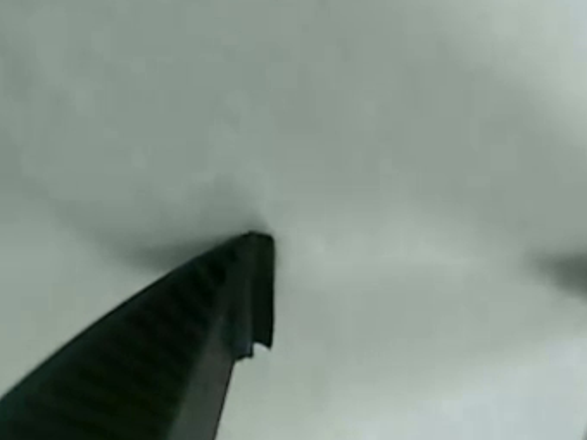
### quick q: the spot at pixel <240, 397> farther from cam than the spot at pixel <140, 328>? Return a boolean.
true

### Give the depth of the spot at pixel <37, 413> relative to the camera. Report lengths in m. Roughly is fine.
0.09

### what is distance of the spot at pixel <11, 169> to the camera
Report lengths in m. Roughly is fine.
0.11

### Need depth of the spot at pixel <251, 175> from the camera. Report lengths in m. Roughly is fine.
0.11

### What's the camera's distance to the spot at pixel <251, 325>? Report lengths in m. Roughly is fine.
0.11

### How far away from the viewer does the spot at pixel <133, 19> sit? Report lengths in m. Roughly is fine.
0.10

